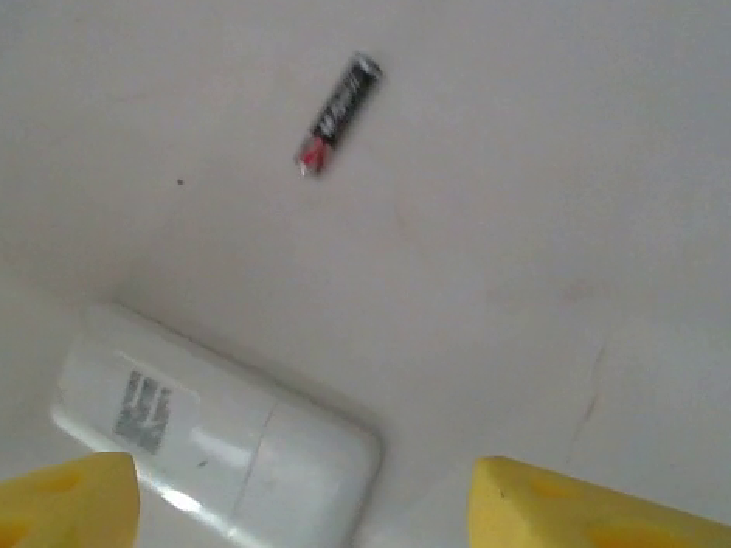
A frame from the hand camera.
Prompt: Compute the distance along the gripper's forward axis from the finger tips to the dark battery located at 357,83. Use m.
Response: 0.143 m

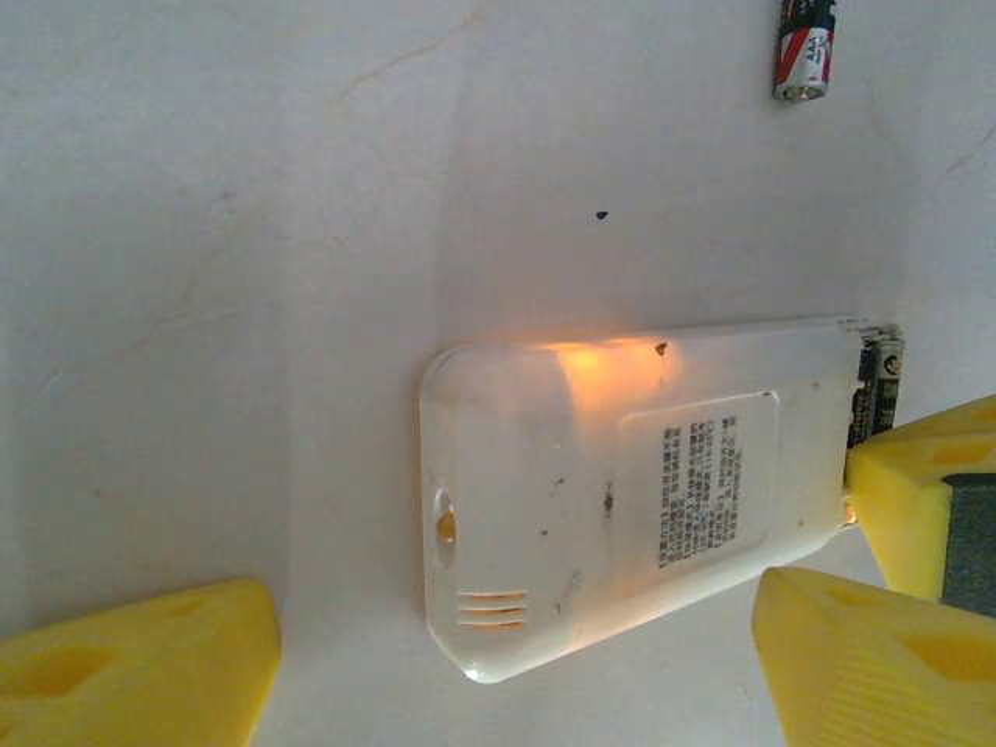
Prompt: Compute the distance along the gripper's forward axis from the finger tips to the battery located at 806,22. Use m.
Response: 0.073 m

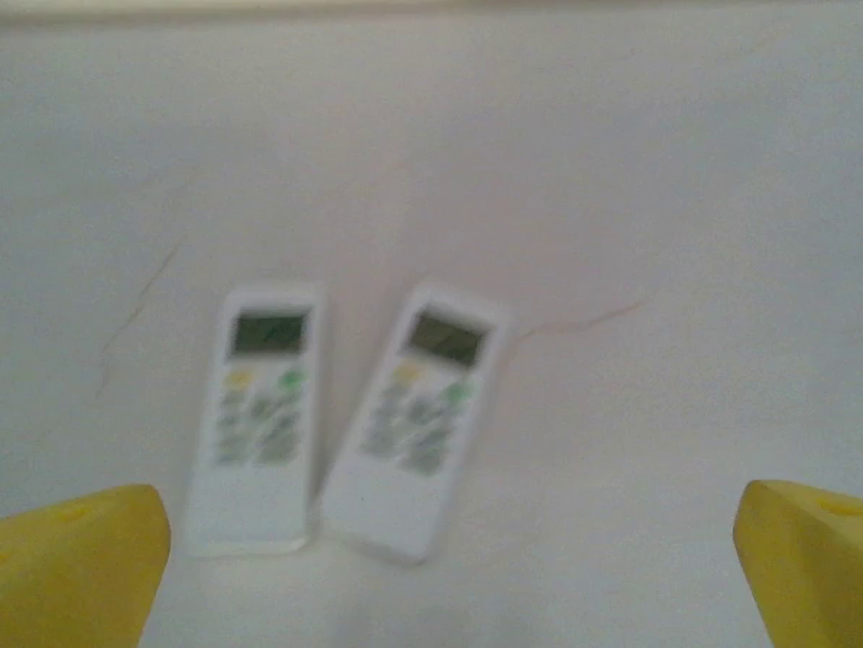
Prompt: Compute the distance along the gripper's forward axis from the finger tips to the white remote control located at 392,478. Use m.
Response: 0.134 m

